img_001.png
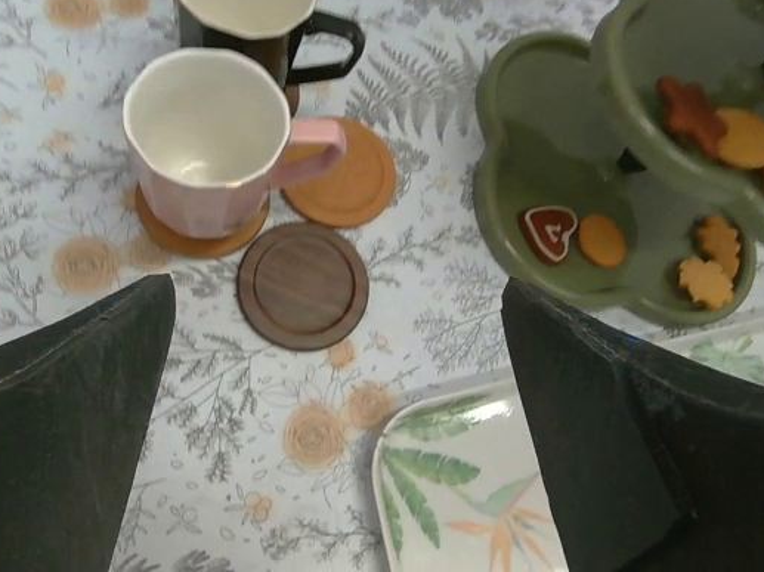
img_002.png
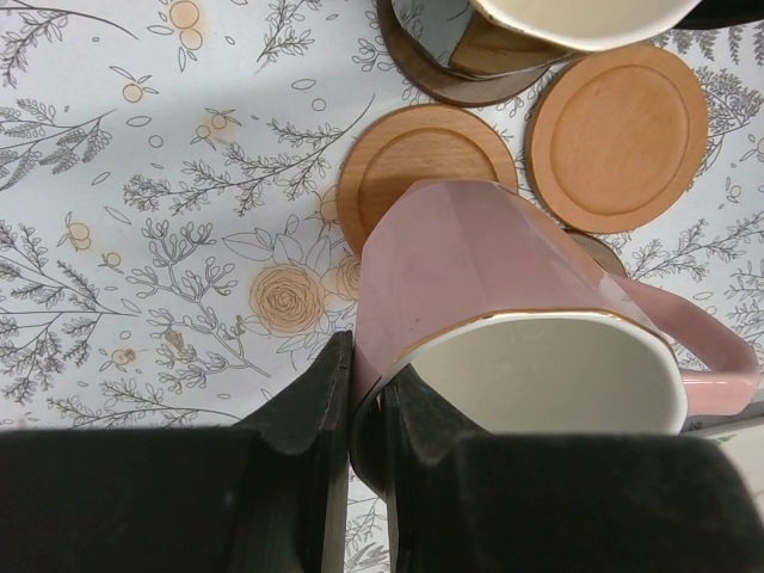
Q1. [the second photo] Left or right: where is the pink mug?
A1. right

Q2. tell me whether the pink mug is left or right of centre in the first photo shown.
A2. left

